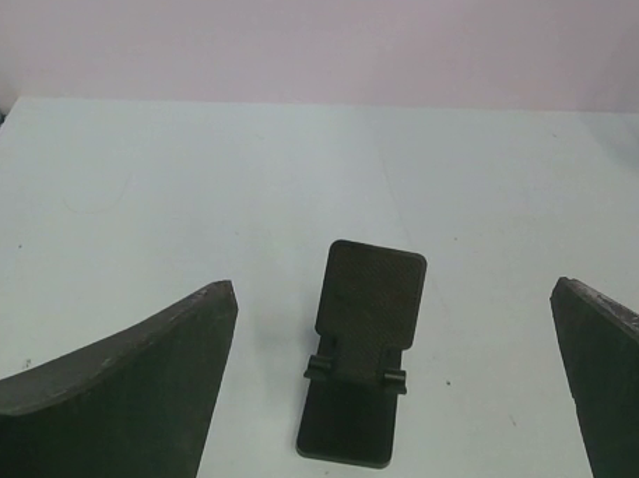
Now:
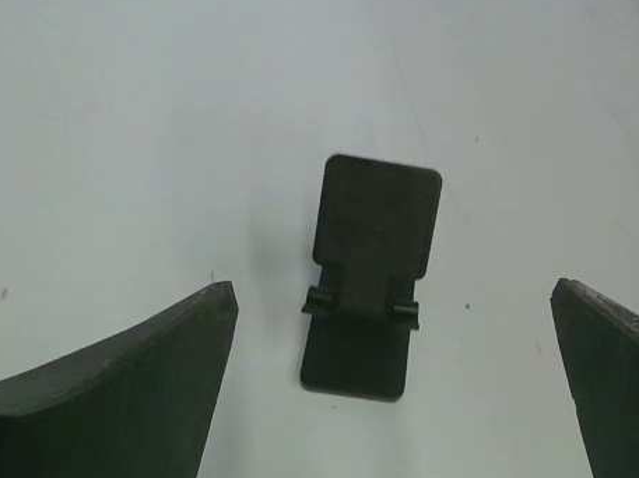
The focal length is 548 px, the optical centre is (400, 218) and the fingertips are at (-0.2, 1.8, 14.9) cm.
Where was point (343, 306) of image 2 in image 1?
[339, 373]
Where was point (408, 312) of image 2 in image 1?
[397, 379]
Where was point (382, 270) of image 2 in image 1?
[375, 341]
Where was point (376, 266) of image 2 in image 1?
[370, 336]
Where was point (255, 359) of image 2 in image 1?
[256, 426]
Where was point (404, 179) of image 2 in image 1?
[395, 262]
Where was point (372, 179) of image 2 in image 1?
[368, 261]
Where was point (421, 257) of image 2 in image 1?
[409, 330]
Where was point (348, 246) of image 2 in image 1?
[346, 320]
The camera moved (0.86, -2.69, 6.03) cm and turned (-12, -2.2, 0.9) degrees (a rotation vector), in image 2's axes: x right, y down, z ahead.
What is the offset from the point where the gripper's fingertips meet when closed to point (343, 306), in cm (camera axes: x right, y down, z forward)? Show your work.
Same point in image 1: (339, 373)
Lens distortion: small
Without the rotation = (339, 373) rotated by (12, 2.2, -0.9) degrees = (364, 255)
Disparity in y = 255 - 306 = -51 px
Pixels from centre = 255 - 218 = 37 px
Depth = (focal length × move down - pixels from centre × move ahead) / disparity = (548 × (-2.69) - 37 × 6.03) / (-51) = (-1474.12 - 223.11) / (-51) = -1697.23 / (-51) = 33.3 cm
Right of the camera = (x - centre x) × depth / focal length = (343 - 400) × 33.3 / 548 = -3.5 cm
Down from the camera = (y - centre y) × depth / focal length = (306 - 218) × 33.3 / 548 = 5.3 cm
From the fingertips = (right, down, depth) - fingertips = (-3.5, 5.3, 33.3) - (-0.2, 1.8, 14.9) = (-3.3, 3.5, 18.4) cm
Between the fingers? no
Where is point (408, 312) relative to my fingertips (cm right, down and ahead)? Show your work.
Same point in image 1: (397, 379)
Lens distortion: small
Without the rotation = (397, 379) rotated by (12, 2.2, -0.9) degrees = (419, 260)
Disparity in y = 260 - 312 = -52 px
Pixels from centre = 260 - 218 = 42 px
Depth = (focal length × move down - pixels from centre × move ahead) / disparity = (548 × (-2.69) - 42 × 6.03) / (-52) = (-1474.12 - 253.26) / (-52) = -1727.38 / (-52) = 33.2 cm
Right of the camera = (x - centre x) × depth / focal length = (408 - 400) × 33.2 / 548 = 0.5 cm
Down from the camera = (y - centre y) × depth / focal length = (312 - 218) × 33.2 / 548 = 5.7 cm
From the fingertips = (right, down, depth) - fingertips = (0.5, 5.7, 33.2) - (-0.2, 1.8, 14.9) = (0.7, 3.9, 18.3) cm
Between the fingers? no
